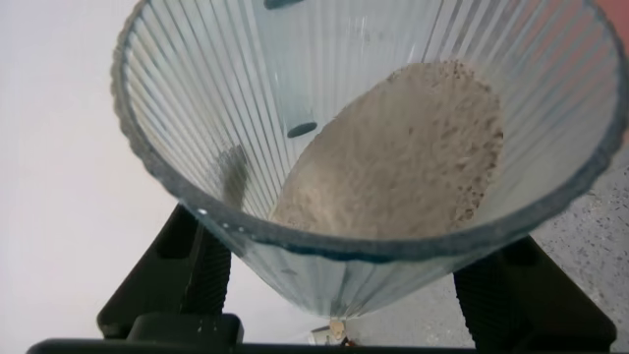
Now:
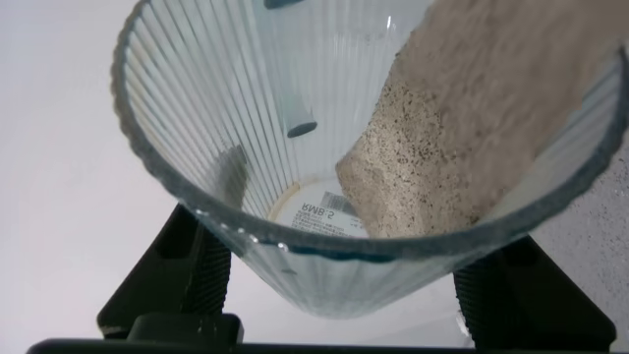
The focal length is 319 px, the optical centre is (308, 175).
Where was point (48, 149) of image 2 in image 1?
out of view
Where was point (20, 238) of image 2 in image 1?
out of view
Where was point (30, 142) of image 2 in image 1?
out of view
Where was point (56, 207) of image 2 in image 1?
out of view
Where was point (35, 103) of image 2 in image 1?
out of view
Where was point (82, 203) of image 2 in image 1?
out of view
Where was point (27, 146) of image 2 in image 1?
out of view
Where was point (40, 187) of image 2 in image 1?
out of view
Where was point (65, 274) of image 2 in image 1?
out of view
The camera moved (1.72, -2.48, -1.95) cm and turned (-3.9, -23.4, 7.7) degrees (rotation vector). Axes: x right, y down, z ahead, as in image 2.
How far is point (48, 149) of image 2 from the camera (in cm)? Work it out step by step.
In image 1: out of view, so can't triangulate
Depth: about 41.0 cm
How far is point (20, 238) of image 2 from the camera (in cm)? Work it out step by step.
In image 1: out of view, so can't triangulate
Depth: about 48.6 cm
